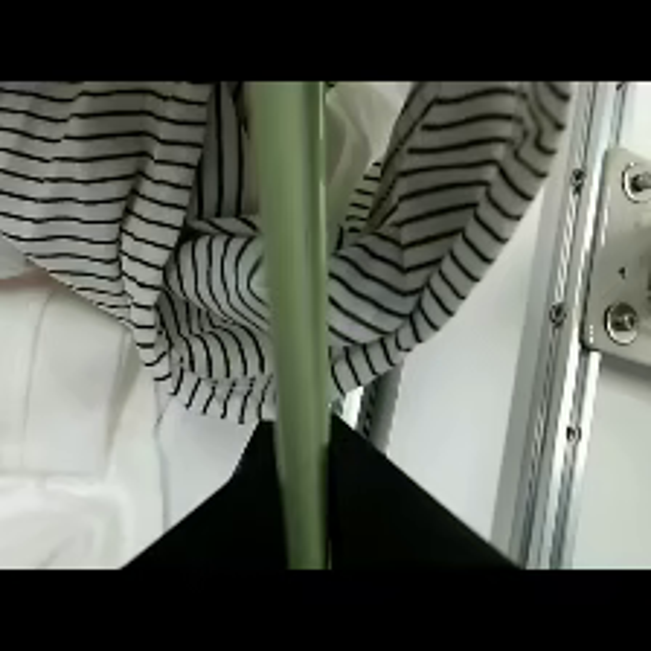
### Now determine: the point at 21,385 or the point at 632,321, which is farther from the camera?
point at 632,321

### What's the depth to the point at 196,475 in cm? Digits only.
25.5

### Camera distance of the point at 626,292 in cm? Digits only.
31.8

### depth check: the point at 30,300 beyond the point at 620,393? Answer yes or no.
no

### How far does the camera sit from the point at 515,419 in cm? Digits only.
31.5

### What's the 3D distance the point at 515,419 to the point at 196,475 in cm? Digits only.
14.8

